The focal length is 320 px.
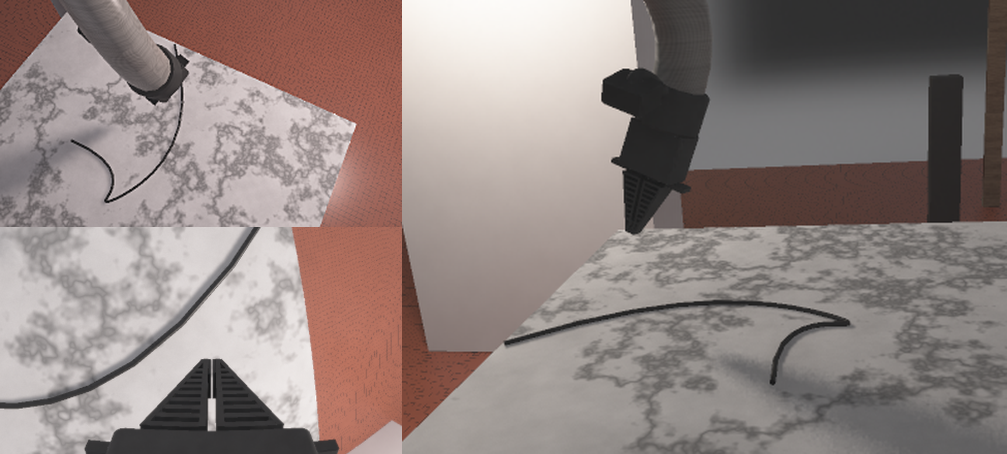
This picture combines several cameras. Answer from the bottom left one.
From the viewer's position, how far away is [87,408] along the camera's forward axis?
0.257 meters

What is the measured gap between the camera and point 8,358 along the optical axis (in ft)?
0.727

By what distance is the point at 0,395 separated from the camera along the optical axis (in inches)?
8.94

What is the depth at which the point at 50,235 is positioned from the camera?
0.677 feet

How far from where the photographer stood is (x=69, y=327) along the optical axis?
23.2 cm

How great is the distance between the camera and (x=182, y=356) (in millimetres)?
271

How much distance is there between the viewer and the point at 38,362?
0.759 feet

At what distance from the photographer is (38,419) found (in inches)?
9.62
